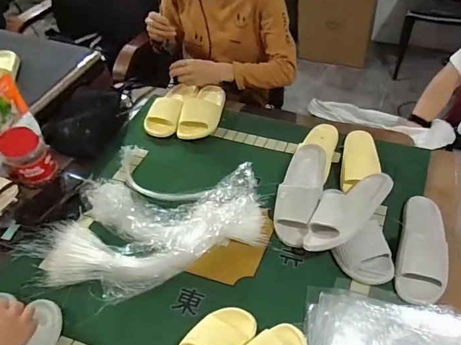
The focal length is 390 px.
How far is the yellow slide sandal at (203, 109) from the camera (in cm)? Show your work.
Endpoints: (209, 85), (194, 140)
Actual size: about 16.6 cm
Size in the image = sqrt((209 - 194)^2 + (140 - 85)^2) = 57 px
Depth = focal length * actual size / size in the image = 390 * 16.6 / 57 = 113.6 cm
